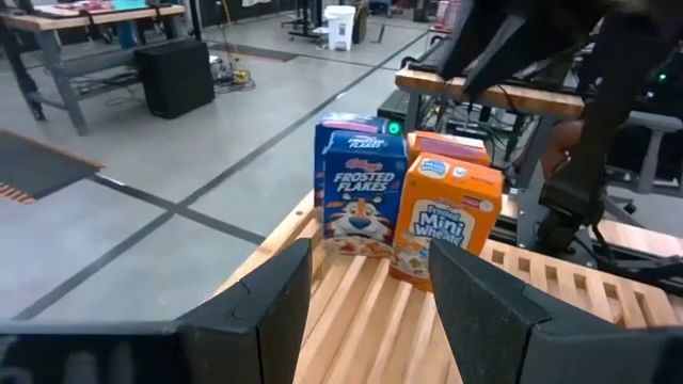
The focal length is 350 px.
1. Right or left — which way should the gripper go to line up with the orange cereal box located at (451,203)?
Right
2. Is the gap between the gripper fingertips and the blue cereal box located at (364,156) at most 40cm, measured in a straight line? (Y/N)
Y
3. Moving the gripper 30cm ahead, are its fingertips left short of the orange cereal box located at (451,203)? (Y/N)
N
